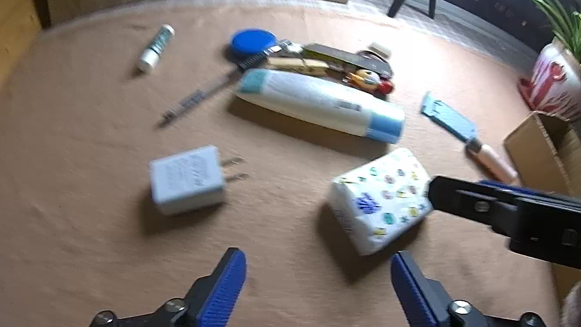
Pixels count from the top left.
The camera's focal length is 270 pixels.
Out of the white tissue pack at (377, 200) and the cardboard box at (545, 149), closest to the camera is the white tissue pack.
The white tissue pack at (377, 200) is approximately 5.2 centimeters in width.
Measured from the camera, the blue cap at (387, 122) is 20.7 centimeters away.
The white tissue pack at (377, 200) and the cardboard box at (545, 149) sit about 23.6 centimeters from each other.
